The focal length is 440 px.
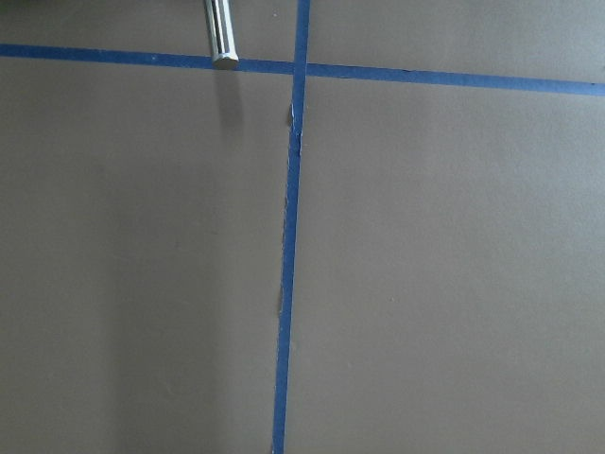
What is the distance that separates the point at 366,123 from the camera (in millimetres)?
361

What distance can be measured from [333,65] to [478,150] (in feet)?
0.460

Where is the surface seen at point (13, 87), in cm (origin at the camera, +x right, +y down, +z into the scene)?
(-23.3, -11.1, 35.0)

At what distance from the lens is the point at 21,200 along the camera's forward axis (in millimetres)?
354

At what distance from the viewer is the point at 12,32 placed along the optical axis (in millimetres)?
348

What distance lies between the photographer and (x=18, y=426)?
36.0 cm

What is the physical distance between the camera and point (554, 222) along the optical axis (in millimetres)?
369

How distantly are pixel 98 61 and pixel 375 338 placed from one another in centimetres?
32.0

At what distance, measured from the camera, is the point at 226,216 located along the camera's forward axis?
36.0 centimetres

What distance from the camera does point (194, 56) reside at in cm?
35.4

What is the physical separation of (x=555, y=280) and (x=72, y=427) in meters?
0.424

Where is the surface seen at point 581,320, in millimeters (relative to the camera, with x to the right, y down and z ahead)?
(238, 81, 373)

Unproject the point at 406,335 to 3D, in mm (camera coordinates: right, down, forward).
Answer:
(86, 92, 368)

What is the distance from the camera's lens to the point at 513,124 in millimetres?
365

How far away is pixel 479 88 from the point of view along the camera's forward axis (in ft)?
1.191

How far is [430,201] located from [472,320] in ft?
0.349

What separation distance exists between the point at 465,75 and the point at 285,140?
158 millimetres

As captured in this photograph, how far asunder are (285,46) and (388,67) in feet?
0.283
